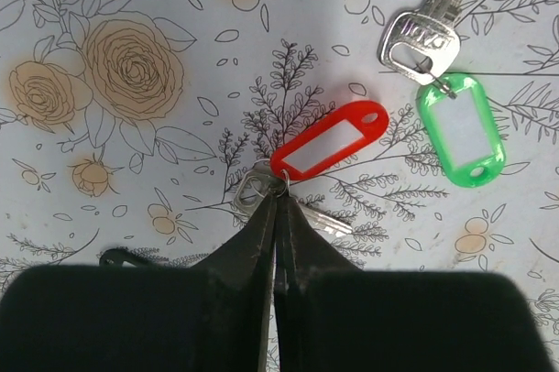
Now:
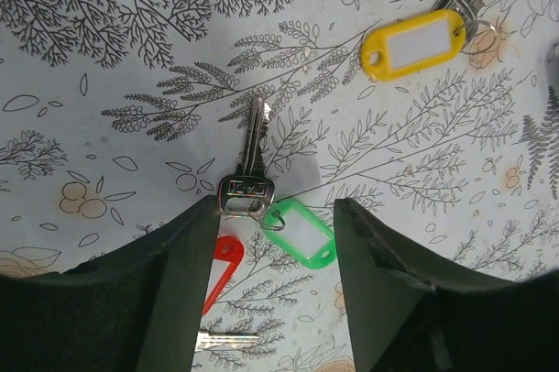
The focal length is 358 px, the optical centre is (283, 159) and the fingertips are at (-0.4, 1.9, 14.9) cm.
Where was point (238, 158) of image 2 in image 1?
out of view
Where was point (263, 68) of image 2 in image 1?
out of view
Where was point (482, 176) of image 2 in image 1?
out of view
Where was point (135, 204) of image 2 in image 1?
[289, 10]
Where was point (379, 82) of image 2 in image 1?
out of view
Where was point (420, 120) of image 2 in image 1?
out of view
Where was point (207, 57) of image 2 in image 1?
out of view
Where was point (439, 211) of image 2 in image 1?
out of view
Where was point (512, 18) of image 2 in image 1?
out of view
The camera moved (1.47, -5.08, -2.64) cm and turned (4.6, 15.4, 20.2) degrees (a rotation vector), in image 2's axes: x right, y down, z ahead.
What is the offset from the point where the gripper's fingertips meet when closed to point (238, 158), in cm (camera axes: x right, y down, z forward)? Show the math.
Same point in image 1: out of view, so can't triangulate
Depth ≈ 14.8 cm
Right of the camera = (x - centre x) × depth / focal length = (238 - 283) × 14.8 / 358 = -1.9 cm
Down from the camera = (y - centre y) × depth / focal length = (158 - 159) × 14.8 / 358 = 0.0 cm
Offset = (right, down, depth) - fingertips = (-1.9, 0.0, 14.8) - (-0.4, 1.9, 14.9) = (-1.5, -1.9, -0.1) cm
Between the fingers? maybe
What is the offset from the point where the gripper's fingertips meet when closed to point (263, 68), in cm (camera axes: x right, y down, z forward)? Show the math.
Same point in image 1: out of view, so can't triangulate
Depth ≈ 13.8 cm
Right of the camera = (x - centre x) × depth / focal length = (263 - 283) × 13.8 / 358 = -0.8 cm
Down from the camera = (y - centre y) × depth / focal length = (68 - 159) × 13.8 / 358 = -3.5 cm
Offset = (right, down, depth) - fingertips = (-0.8, -3.5, 13.8) - (-0.4, 1.9, 14.9) = (-0.4, -5.4, -1.1) cm
Between the fingers? no
